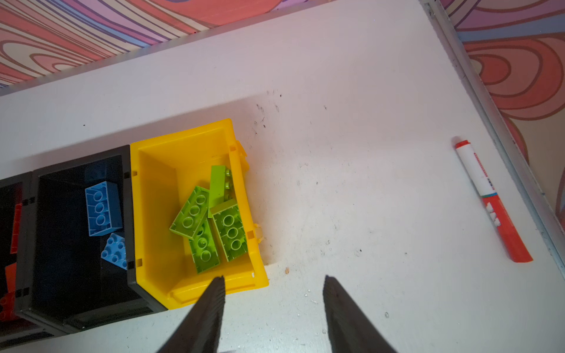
Query: To tow the blue lego at x=103, y=199 further from the centre of the photo, which side of it should the rope be tied to, right or left?
Result: left
Query: Should a gripper that must stay clear of the small green brick at x=226, y=217 avoid moving left from the blue lego at x=103, y=199, as seen by the camera?
Result: no
Query: If the gripper must move toward the small green brick at x=226, y=217, should it shift left or right in this view?
Result: left
